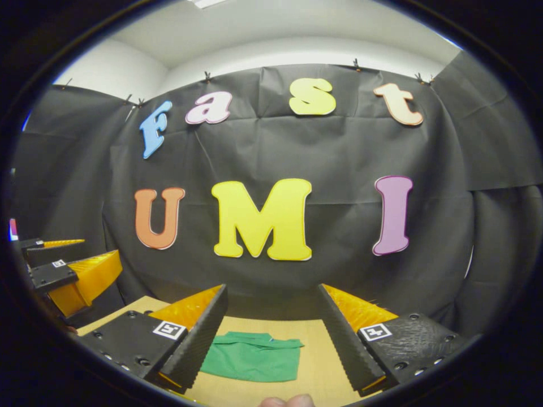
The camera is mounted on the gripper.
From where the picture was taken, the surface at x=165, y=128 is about sixty-nine centimetres away.
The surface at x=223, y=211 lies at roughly sixty-two centimetres from the camera.
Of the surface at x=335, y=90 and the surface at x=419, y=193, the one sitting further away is the surface at x=335, y=90.
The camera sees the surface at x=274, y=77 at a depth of sixty-five centimetres.
